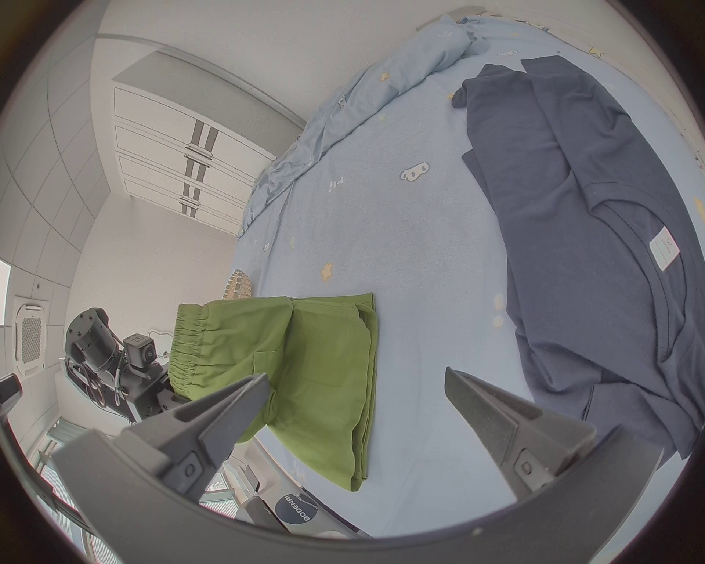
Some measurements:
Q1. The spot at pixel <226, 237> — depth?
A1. 92.1 in

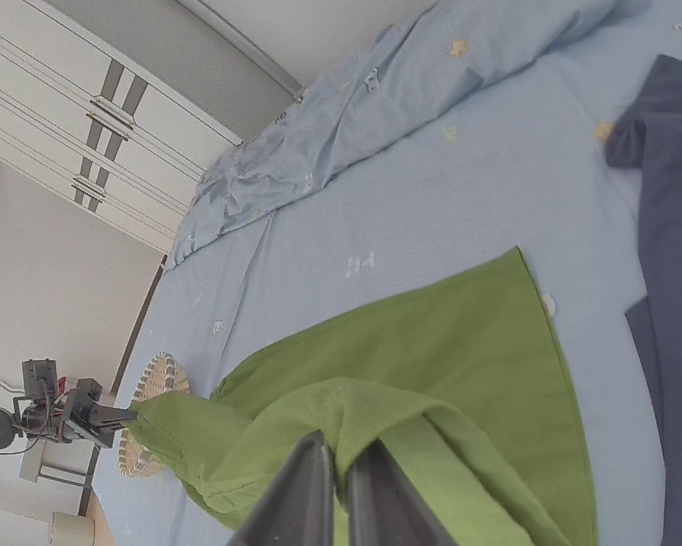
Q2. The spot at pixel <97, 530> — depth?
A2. 82.7 in

